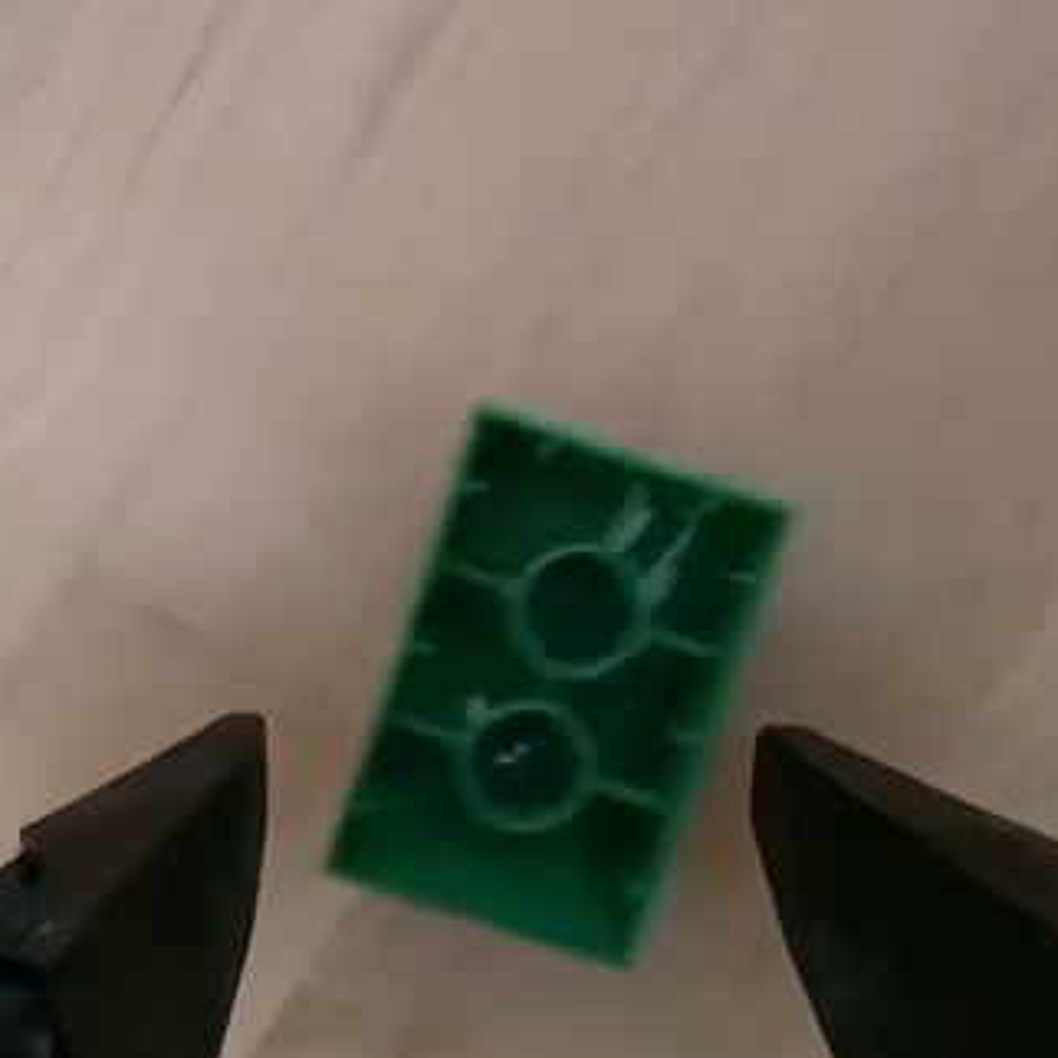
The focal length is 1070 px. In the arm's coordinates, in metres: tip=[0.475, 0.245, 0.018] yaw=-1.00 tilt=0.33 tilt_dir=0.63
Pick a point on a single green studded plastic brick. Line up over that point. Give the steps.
Single green studded plastic brick: at (566, 685)
Going straight down, the gripper lands at: (515, 774)
Error right in the image ≈ 0.006 m
Error up in the image ≈ 0.010 m
Image right, in the arm's axes = (cos(yaw), sin(yaw)) = (cos(-1.00), sin(-1.00)) = (0.540, -0.841)
Image up, in the arm's axes = (-sin(yaw), cos(yaw)) = (0.841, 0.540)
Move = error right · image right + error up · image up = 0.006 · (0.540, -0.841) + 0.010 · (0.841, 0.540) = (0.012, 0.000) m
Goal = tip + move = (0.475, 0.245) + (0.012, 0.000) = (0.487, 0.245) m
Length of the move = √(0.012² + 0.000²) = 0.012 m
Lined up before moving (within 0.02 m)? 0.012 < 0.02, so yes
